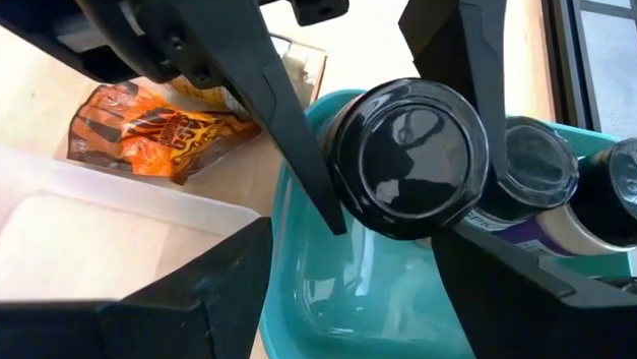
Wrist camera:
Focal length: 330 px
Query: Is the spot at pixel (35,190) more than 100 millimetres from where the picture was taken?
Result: yes
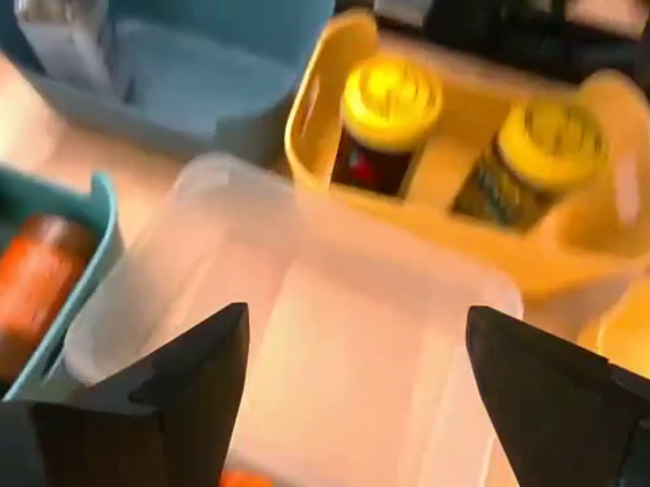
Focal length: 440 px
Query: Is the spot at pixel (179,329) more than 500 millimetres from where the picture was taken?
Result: no
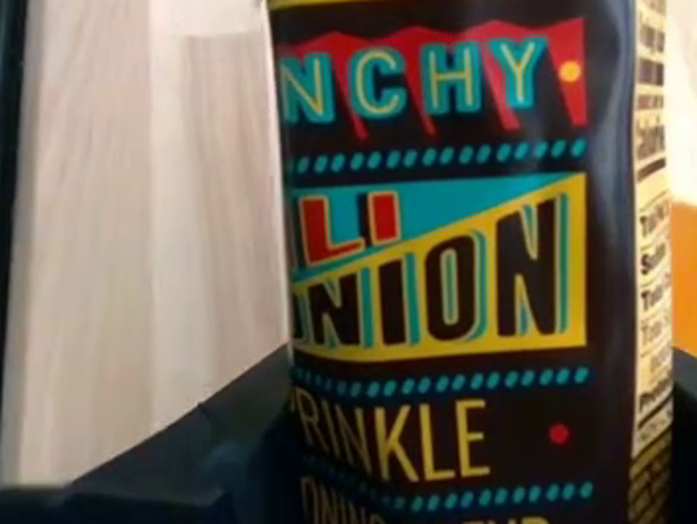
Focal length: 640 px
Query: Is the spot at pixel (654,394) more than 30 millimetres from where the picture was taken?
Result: yes
